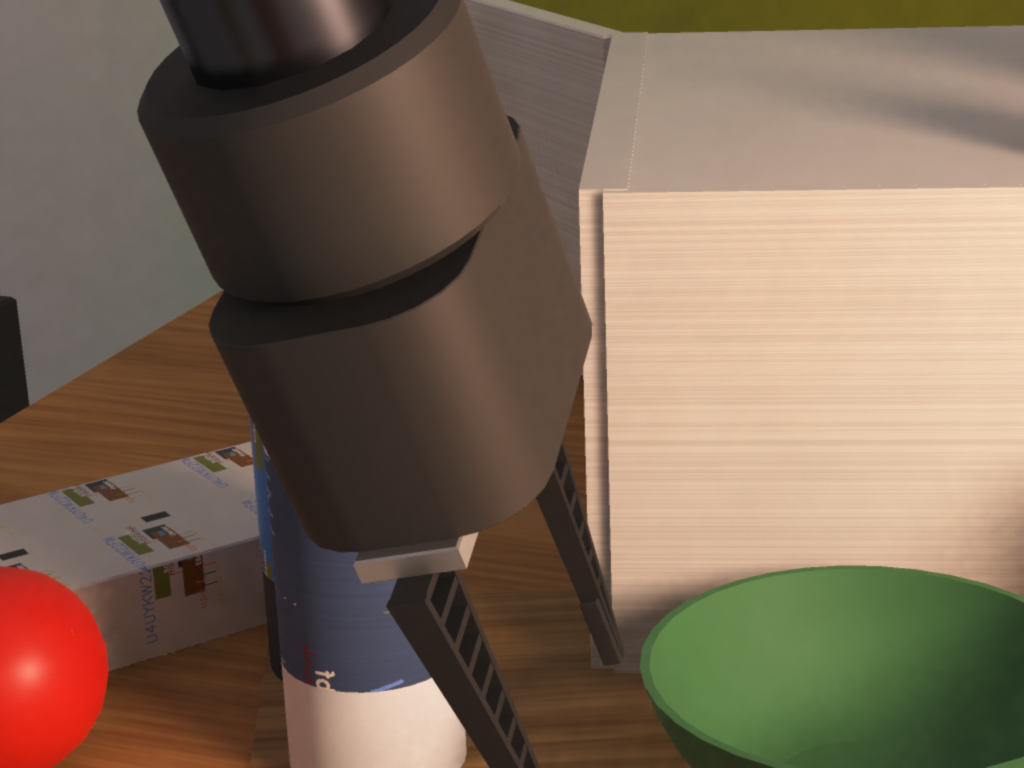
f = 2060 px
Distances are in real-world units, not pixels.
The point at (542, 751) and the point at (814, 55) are 357 mm apart.
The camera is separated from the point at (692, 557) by 730 mm.
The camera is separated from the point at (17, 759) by 667 mm.
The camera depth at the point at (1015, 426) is 703 mm.
